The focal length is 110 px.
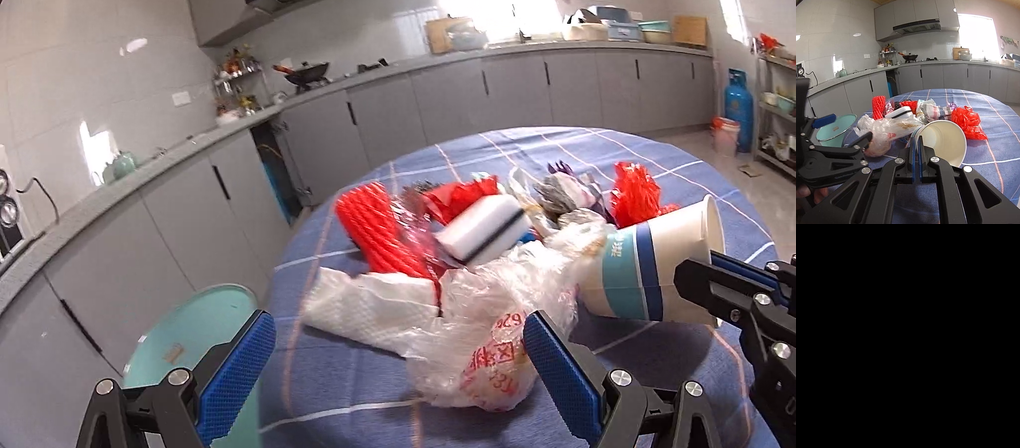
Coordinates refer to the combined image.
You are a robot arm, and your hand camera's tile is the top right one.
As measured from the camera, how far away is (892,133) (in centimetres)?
16.9

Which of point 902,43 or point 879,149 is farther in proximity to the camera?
point 902,43

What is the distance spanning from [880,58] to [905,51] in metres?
0.580

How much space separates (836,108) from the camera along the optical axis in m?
0.804

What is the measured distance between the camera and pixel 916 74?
1.813 m

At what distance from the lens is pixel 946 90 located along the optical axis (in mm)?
544

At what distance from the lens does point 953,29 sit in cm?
153.4

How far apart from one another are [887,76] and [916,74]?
1.924 ft

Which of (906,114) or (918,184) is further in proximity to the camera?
(906,114)

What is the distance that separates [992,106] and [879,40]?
2.540 m

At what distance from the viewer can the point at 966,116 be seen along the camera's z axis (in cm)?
21.1

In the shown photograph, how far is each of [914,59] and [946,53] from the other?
2.358ft

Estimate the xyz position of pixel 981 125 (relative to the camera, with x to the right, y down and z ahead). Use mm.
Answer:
(193, 36, 231)

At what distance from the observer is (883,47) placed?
2.204 m

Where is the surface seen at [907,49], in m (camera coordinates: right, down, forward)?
(-0.039, -1.423, 2.149)

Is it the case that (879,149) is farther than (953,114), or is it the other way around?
(953,114)

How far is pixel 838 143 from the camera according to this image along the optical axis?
12.21 inches
